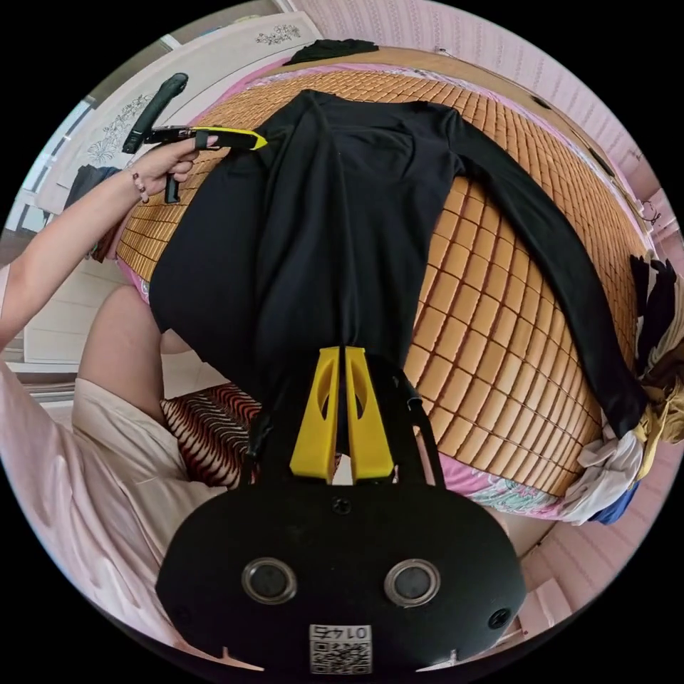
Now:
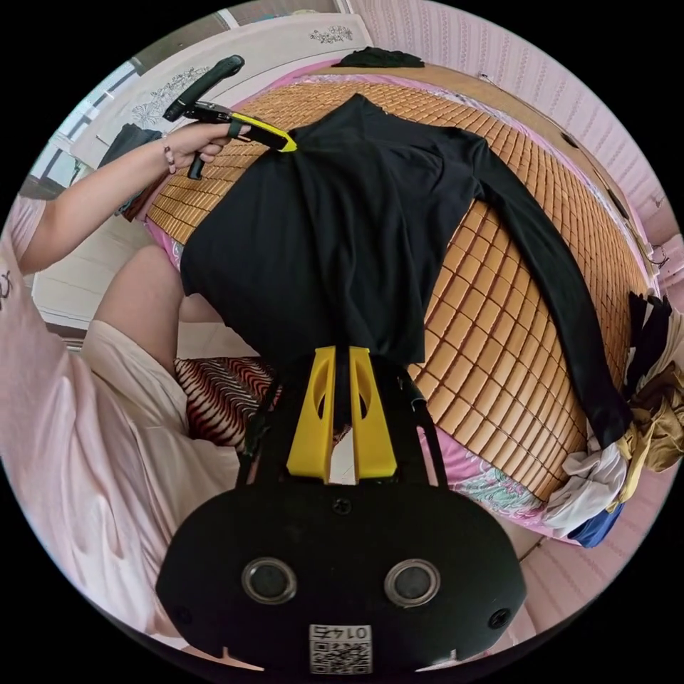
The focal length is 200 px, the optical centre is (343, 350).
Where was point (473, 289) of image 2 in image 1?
[464, 285]
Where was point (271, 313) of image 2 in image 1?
[238, 347]
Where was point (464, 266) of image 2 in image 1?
[450, 258]
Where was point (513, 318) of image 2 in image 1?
[515, 312]
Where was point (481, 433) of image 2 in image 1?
[487, 449]
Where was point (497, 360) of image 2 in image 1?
[500, 366]
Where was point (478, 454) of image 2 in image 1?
[485, 470]
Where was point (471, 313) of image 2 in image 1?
[464, 316]
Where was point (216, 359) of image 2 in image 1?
[204, 392]
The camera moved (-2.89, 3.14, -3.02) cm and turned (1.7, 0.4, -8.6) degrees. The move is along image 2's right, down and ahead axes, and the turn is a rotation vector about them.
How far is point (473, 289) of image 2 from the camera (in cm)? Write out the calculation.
Match in image 1: (464, 285)
Lens distortion: too large to triangulate
Estimated depth ~ 20.3 cm
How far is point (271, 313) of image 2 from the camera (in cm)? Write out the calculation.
Match in image 1: (238, 347)
Lens distortion: too large to triangulate
Estimated depth ~ 24.5 cm
